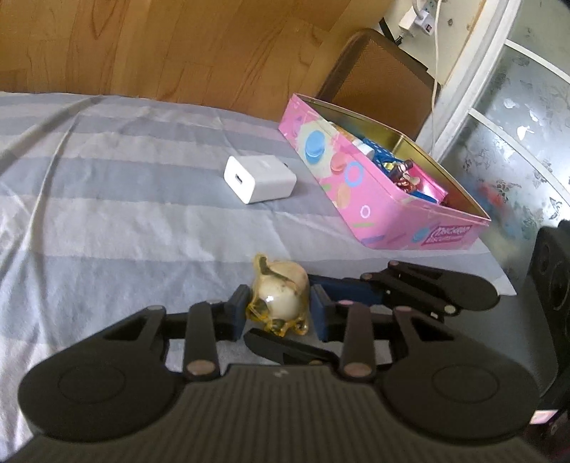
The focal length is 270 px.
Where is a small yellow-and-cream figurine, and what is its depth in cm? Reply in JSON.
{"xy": [281, 299], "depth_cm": 13.2}
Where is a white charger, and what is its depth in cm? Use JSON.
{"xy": [260, 180], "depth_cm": 22.9}
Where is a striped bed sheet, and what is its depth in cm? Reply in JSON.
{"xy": [107, 214], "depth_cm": 16.4}
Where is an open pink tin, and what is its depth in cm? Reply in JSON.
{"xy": [374, 199], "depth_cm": 24.2}
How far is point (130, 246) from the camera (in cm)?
15.4
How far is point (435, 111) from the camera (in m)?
0.601
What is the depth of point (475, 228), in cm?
32.7
